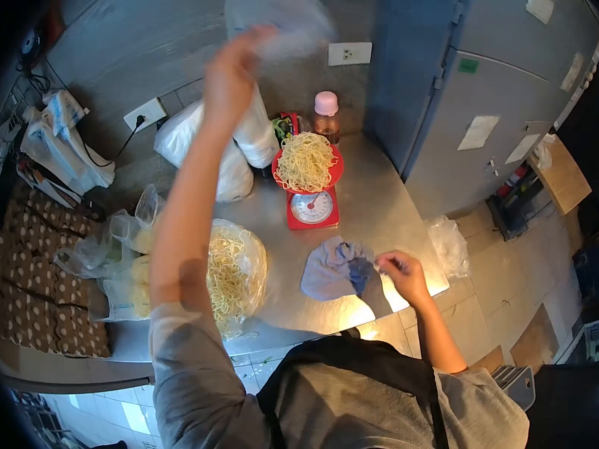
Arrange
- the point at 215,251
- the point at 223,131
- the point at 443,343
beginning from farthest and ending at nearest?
1. the point at 215,251
2. the point at 443,343
3. the point at 223,131

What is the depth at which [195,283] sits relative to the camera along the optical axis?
0.824ft

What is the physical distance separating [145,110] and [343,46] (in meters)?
0.547

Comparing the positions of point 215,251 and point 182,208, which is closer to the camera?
point 182,208

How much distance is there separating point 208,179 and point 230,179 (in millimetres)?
390

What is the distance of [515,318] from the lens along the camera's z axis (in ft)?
3.108

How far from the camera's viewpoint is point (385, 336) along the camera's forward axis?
47.70 inches

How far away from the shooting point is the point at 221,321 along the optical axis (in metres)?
0.474

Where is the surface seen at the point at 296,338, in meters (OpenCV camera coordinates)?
(-0.012, 0.283, 0.522)

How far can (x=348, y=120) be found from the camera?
71.1cm

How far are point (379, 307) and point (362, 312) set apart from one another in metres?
0.045

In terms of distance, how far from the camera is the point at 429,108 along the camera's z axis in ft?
1.440

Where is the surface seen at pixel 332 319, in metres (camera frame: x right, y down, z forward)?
(0.079, 0.233, 0.527)

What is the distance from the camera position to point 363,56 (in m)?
0.483

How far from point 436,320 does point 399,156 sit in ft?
1.658

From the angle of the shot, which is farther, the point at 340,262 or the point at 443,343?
the point at 340,262

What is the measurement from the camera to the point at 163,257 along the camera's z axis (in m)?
0.229

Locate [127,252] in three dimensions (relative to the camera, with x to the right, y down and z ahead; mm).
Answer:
(-547, 84, 573)

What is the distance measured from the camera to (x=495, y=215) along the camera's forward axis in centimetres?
130.1

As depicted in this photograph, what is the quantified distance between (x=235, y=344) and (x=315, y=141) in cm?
51.7

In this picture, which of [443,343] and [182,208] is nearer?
[182,208]

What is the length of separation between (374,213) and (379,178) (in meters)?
0.124

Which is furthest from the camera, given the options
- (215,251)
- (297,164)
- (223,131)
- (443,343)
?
(215,251)
